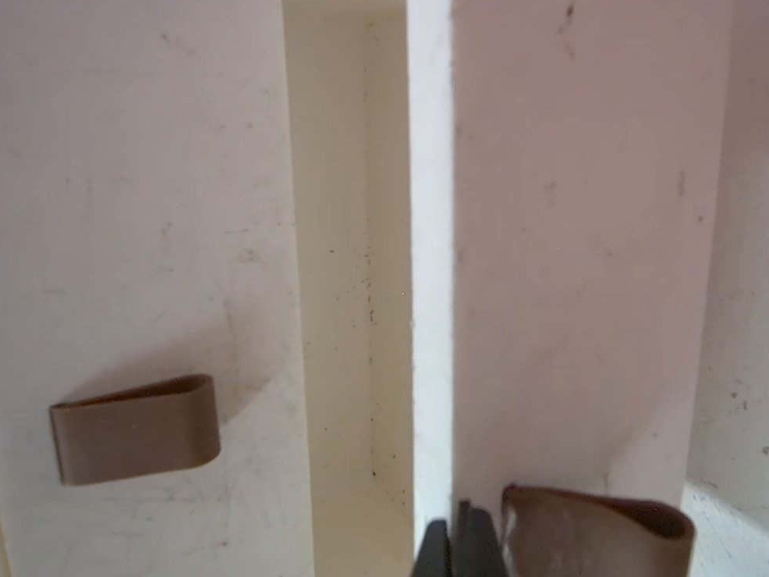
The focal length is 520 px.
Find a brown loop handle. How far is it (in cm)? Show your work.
Pixel: (145, 430)
Edge pixels: (129, 389), (144, 473)
Apparent size = √((144 - 129)² + (473 - 389)²) = 85 px
True size ≈ 2.3 cm
Depth = focal length · true size / apparent size = 520 · 2.3 / 85 = 14.1 cm
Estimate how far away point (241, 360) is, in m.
0.163
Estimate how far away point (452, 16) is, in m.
0.083
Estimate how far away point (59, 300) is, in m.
0.136
